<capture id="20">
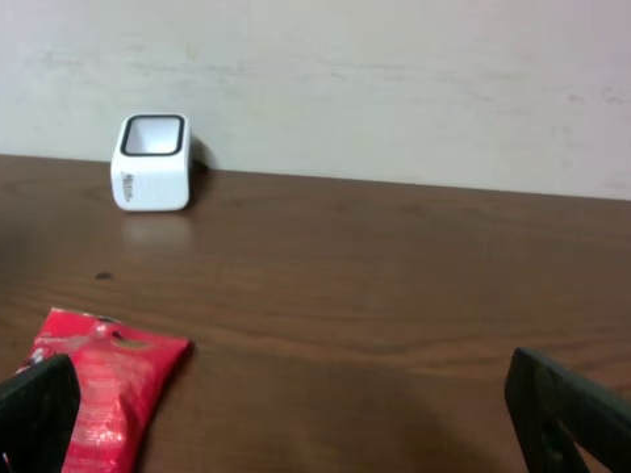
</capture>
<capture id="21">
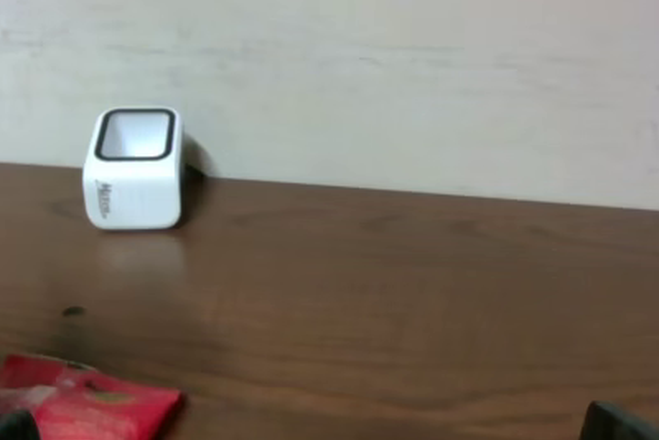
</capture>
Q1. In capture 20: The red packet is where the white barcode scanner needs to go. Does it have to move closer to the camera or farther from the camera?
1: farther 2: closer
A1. 2

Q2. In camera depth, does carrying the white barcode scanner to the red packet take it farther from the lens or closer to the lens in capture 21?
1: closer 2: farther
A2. 1

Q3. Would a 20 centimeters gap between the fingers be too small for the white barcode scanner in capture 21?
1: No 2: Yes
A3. 1

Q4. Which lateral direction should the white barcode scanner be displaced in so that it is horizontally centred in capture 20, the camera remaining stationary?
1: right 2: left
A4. 1

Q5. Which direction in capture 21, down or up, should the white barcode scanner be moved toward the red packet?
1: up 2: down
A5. 2

